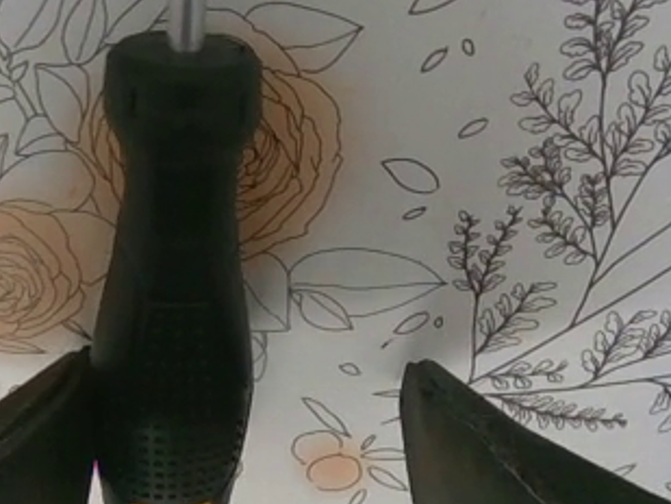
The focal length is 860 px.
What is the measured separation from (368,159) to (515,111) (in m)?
0.023

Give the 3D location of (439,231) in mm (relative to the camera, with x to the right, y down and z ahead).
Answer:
(16, -3, 139)

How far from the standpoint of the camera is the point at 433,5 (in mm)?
119

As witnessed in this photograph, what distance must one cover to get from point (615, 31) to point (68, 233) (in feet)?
0.285

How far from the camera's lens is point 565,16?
122 millimetres

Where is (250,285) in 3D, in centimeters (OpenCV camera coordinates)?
(-1.4, 0.6, 14.1)

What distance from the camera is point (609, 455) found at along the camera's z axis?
17.1 cm

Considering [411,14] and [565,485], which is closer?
[565,485]

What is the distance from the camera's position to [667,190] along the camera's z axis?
0.139 m

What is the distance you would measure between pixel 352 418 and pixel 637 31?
0.081 metres

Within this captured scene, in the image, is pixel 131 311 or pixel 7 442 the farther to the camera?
pixel 131 311

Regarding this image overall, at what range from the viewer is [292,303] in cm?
14.4

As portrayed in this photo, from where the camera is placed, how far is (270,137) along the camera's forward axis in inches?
5.02

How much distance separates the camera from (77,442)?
12.6 cm

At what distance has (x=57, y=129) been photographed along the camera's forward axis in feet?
0.404

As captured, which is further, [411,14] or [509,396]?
[509,396]

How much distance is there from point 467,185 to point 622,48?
0.029 m

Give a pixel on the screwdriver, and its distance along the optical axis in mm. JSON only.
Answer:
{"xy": [179, 250], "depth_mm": 115}
